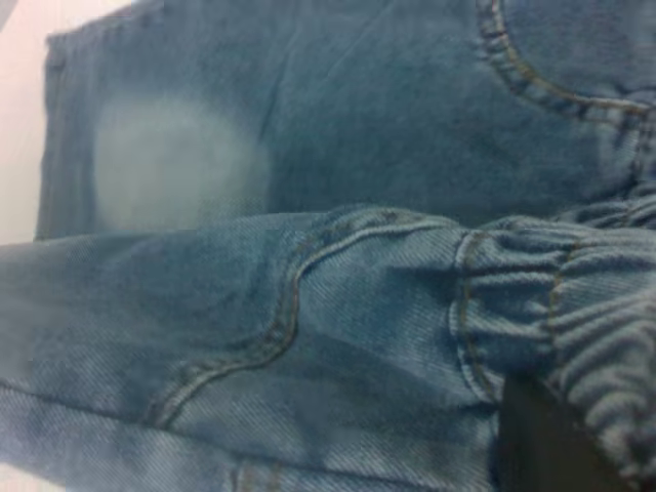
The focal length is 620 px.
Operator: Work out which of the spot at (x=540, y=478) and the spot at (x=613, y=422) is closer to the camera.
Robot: spot at (x=540, y=478)
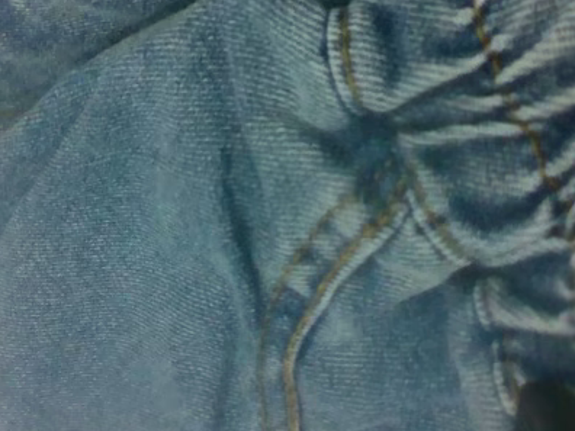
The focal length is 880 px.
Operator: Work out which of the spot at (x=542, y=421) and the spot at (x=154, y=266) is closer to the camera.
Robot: spot at (x=542, y=421)
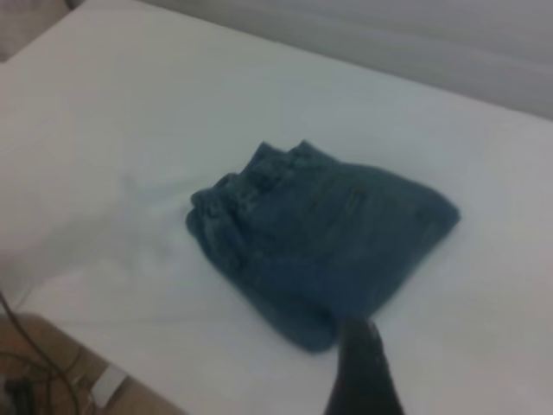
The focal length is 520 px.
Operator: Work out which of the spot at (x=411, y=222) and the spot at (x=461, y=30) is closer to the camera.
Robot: spot at (x=411, y=222)
